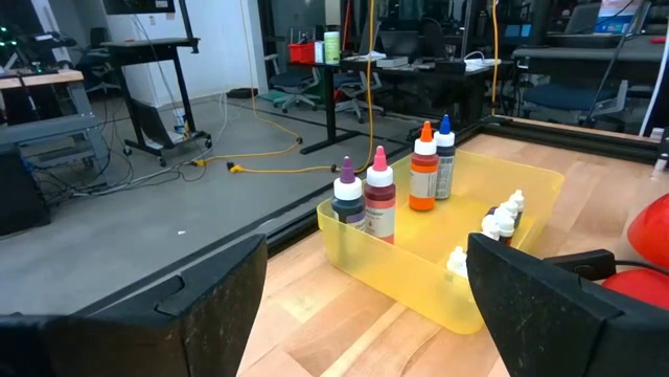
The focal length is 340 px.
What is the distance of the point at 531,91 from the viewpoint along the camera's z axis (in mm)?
2243

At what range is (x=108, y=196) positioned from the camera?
246.3 centimetres

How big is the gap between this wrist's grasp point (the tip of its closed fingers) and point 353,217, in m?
0.23

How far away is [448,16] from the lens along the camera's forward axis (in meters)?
2.76

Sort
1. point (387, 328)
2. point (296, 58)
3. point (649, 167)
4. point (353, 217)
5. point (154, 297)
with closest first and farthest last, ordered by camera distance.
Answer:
point (154, 297)
point (387, 328)
point (353, 217)
point (649, 167)
point (296, 58)

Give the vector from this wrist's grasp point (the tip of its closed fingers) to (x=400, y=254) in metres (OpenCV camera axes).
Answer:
(0.045, 0.035, 0.184)

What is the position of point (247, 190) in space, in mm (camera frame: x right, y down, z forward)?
(-668, -14, 2507)

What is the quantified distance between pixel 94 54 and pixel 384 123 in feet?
9.47

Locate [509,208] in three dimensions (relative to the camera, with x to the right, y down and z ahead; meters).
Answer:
(0.195, 0.019, 0.382)

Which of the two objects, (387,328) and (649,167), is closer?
(387,328)

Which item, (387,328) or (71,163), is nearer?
(387,328)

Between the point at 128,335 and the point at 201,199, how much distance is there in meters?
2.52

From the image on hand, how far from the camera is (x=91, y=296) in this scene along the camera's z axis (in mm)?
1553

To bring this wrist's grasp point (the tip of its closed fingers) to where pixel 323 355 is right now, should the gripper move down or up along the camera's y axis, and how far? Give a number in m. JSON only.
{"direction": "down", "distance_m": 0.115}

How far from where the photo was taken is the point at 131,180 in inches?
105.20

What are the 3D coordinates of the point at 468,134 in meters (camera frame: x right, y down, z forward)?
(0.284, -0.124, 0.730)

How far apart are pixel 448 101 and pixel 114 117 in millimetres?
3646

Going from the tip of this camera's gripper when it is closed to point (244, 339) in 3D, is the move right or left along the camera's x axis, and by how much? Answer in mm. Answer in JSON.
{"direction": "left", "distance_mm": 35}

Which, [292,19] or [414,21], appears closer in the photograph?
[414,21]

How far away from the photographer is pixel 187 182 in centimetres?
263.3

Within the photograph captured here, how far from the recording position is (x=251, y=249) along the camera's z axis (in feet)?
0.30

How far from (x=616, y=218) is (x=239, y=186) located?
239.3 centimetres

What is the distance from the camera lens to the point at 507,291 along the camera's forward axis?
83 millimetres

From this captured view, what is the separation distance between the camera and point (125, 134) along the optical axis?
11.700 feet

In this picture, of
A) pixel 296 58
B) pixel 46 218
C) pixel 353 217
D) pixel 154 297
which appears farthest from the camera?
pixel 296 58

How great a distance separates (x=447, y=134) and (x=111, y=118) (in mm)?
4421

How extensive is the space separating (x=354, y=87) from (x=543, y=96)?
222.5 centimetres
